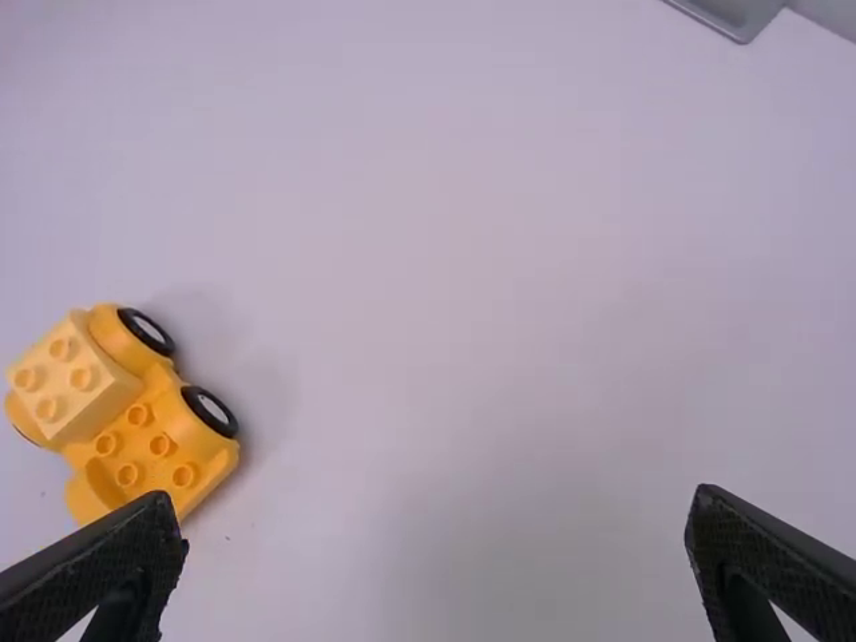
To avoid the paler yellow block @ <99, 395>, does the gripper go right or left?
Answer:
right
in the photo, which way should the gripper shift sideways to get in line with the light yellow block @ <72, 388>?
Answer:
left
If the camera-carrying gripper advances 0.2 m, do the fingertips travel past the point even with the paler yellow block @ <99, 395>?
Answer:
yes
